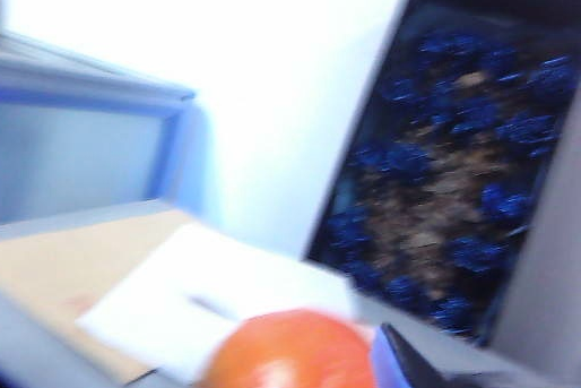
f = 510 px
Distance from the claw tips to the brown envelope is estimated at 23.3 cm.
